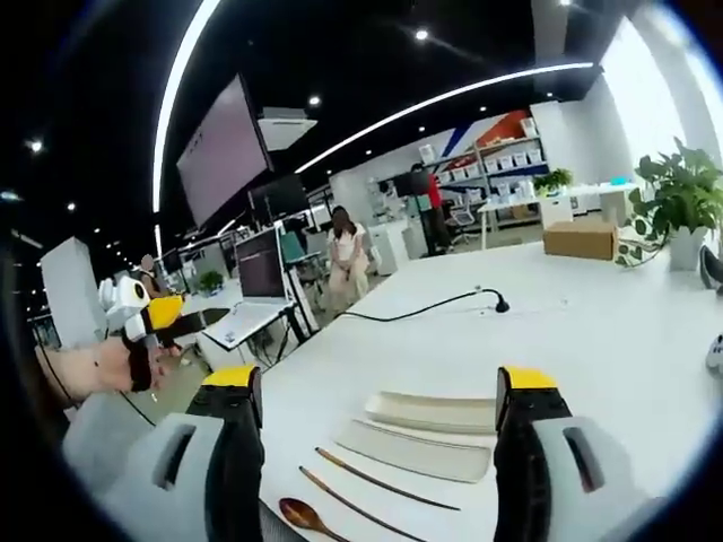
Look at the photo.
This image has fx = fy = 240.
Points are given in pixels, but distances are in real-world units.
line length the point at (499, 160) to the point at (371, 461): 5.84m
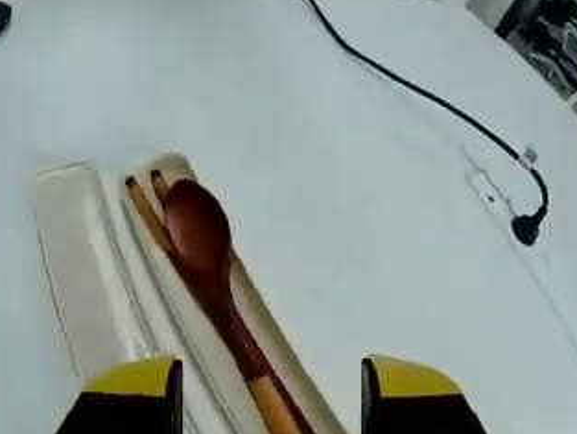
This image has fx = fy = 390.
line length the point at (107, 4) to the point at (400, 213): 0.42m
